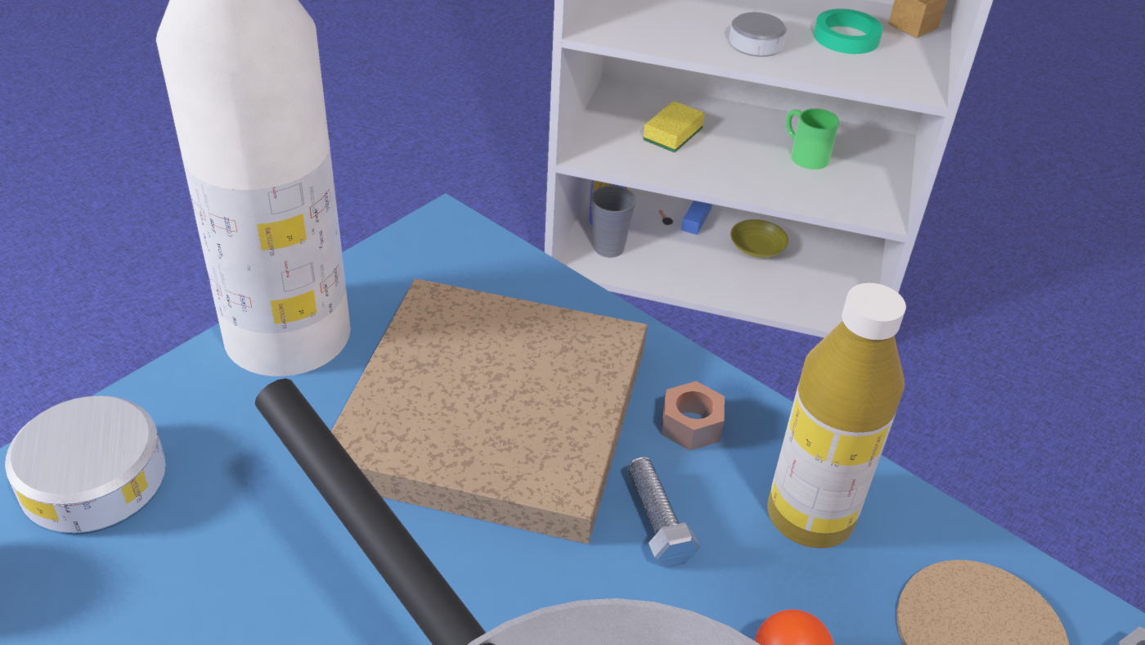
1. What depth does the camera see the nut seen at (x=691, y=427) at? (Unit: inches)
28 in
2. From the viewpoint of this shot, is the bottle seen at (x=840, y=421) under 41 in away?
yep
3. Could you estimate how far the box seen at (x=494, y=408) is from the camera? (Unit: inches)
28 in
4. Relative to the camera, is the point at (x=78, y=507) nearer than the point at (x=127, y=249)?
yep
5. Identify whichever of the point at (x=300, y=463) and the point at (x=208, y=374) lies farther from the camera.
the point at (x=208, y=374)
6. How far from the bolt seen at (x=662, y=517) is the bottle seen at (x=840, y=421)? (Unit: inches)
5 in
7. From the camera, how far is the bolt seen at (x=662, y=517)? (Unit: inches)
26 in
